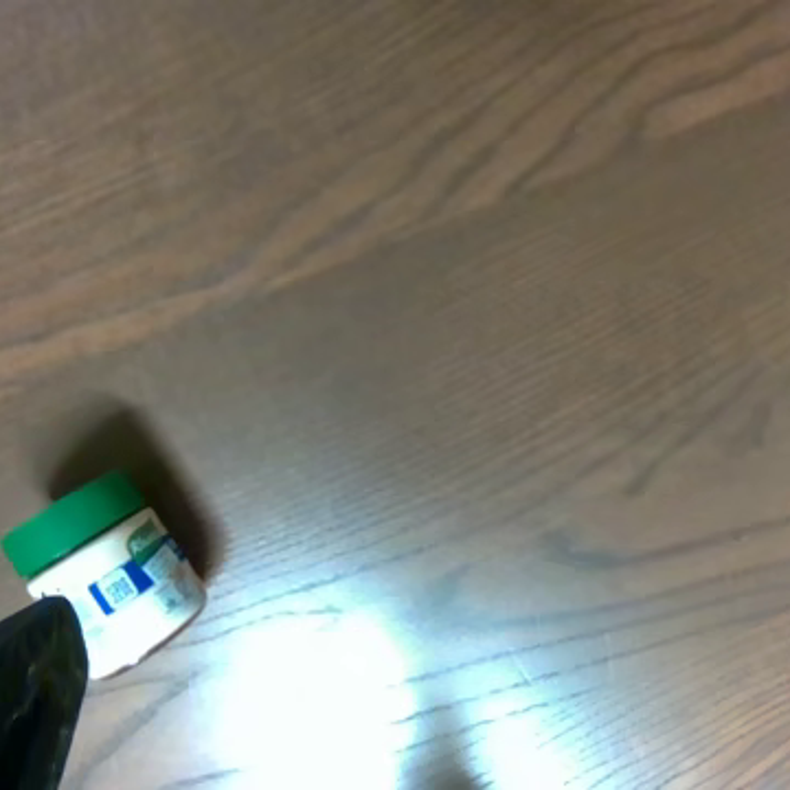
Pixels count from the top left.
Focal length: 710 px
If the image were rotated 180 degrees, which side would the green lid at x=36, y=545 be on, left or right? Right
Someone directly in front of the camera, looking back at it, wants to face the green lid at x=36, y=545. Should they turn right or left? Right
